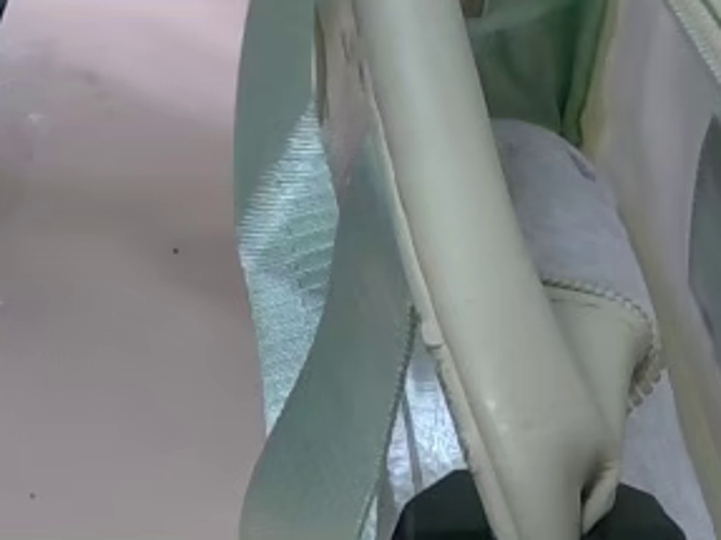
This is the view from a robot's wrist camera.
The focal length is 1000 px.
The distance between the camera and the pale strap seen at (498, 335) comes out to 0.083 m.
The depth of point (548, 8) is 0.202 m.
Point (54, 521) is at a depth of 0.234 m.
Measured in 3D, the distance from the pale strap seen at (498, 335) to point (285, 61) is 0.115 m.
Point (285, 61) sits 0.187 m from the camera.
